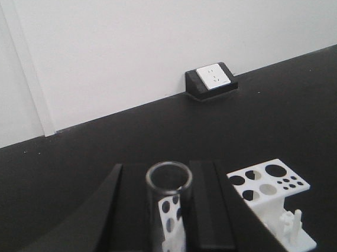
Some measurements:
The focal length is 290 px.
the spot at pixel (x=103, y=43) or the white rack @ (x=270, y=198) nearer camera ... The white rack @ (x=270, y=198)
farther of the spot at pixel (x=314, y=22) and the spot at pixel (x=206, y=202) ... The spot at pixel (x=314, y=22)
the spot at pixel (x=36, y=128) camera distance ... 0.767 m
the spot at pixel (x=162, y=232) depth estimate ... 0.101 m
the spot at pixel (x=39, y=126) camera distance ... 0.769 m
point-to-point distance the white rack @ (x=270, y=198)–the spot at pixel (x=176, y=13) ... 0.599 m
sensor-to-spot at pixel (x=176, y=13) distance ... 0.815 m
